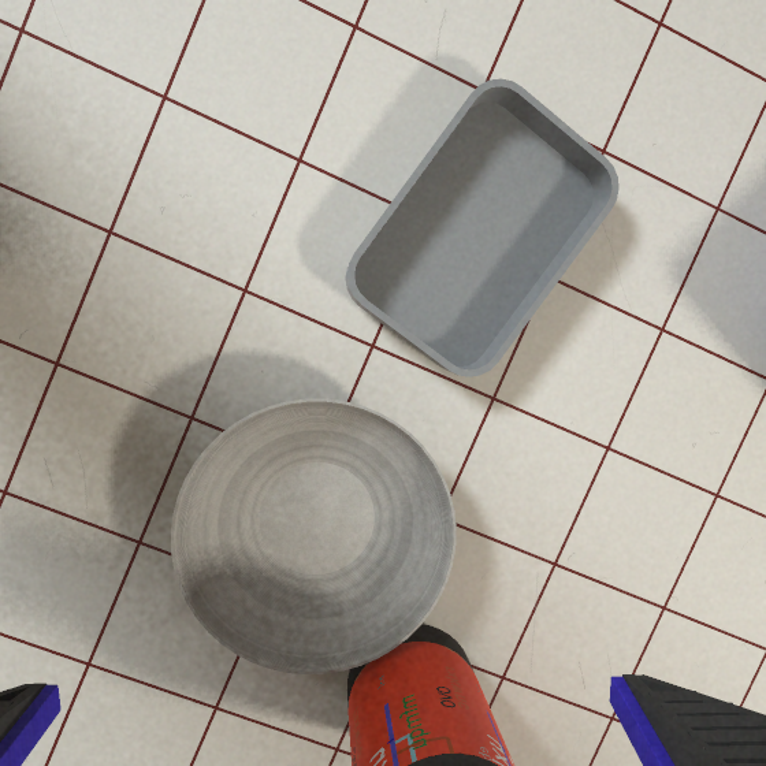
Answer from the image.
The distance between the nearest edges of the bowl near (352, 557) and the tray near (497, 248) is 2.8 cm.
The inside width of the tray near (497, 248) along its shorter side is 6.1 cm.
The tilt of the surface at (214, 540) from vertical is 54°.
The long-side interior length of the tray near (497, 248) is 9.1 cm.
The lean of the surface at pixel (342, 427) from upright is 52°.
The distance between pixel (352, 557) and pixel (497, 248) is 13.6 cm.
